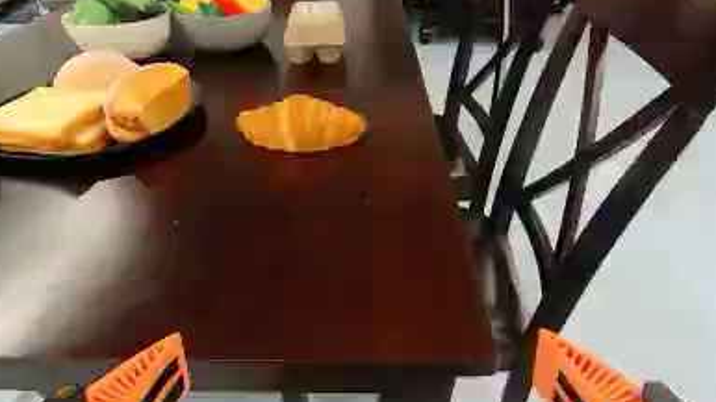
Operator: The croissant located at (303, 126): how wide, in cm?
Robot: roughly 6 cm
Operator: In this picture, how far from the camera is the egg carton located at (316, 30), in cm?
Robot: roughly 69 cm
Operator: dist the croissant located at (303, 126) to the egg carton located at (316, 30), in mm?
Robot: roughly 287 mm
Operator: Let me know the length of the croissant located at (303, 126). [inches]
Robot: roughly 6 in
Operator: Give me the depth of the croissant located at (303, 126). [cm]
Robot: roughly 48 cm
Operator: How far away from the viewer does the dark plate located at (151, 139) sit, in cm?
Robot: roughly 51 cm
